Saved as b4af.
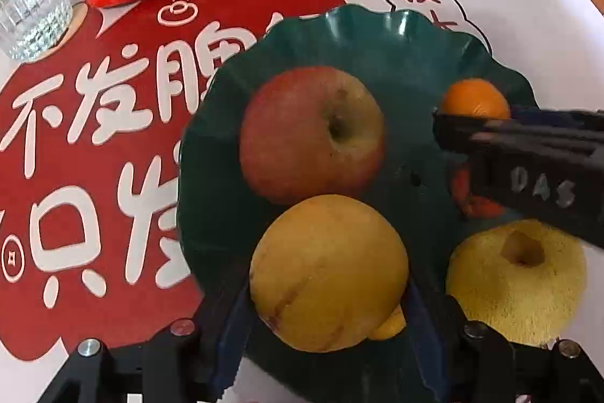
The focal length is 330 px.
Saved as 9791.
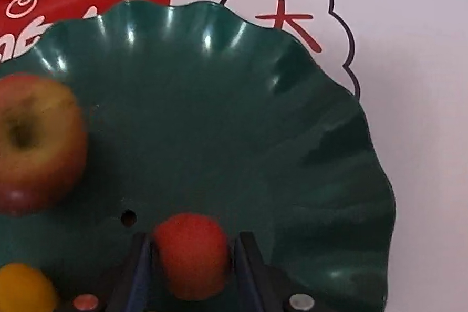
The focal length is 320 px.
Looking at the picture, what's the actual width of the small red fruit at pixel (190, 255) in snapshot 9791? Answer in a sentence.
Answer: The small red fruit at pixel (190, 255) in snapshot 9791 is approximately 0.026 m in width.
